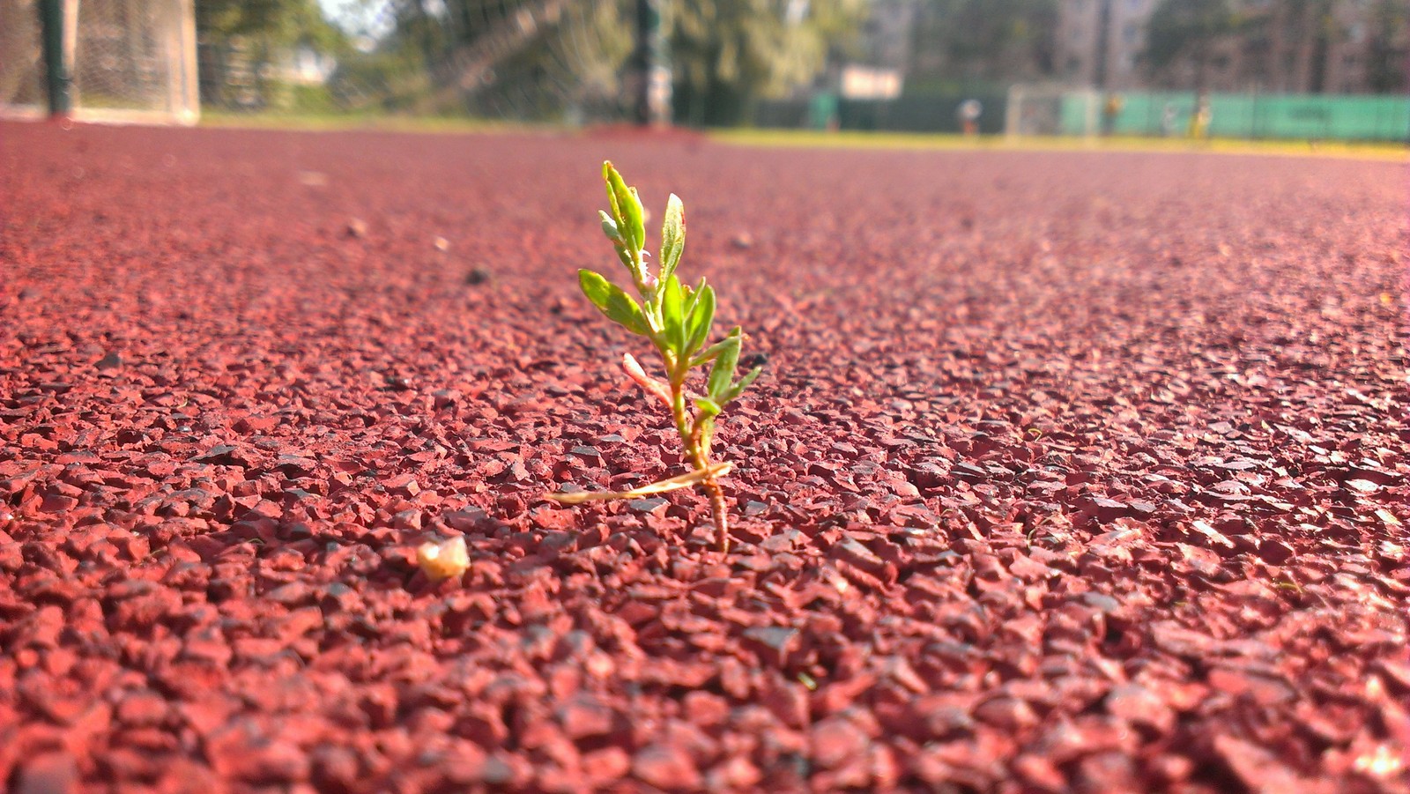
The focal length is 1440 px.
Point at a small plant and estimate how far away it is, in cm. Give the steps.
Location: (673, 340)
Edge pixels: (608, 162), (721, 549)
Size in pixels = √((721 - 608)² + (549 - 162)²) = 403 px
Physical size ≈ 4.9 cm
Distance = focal length · physical size / size in pixels = 1440 · 4.9 / 403 = 17.5 cm
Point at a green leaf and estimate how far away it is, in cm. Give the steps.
Location: (625, 208)
Edge pixels: (606, 161), (641, 248)
Size in pixels = √((641 - 606)² + (248 - 161)²) = 94 px
Physical size ≈ 1.1 cm
Distance = focal length · physical size / size in pixels = 1440 · 1.1 / 94 = 16.9 cm
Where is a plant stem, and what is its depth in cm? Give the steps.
Location: (700, 460)
Edge pixels: (671, 378), (728, 550)
Size in pixels = √((728 - 671)² + (550 - 378)²) = 181 px
Physical size ≈ 2.2 cm
Distance = focal length · physical size / size in pixels = 1440 · 2.2 / 181 = 17.5 cm
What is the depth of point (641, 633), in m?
0.158
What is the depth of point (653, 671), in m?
0.149
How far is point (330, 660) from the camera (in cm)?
15.0
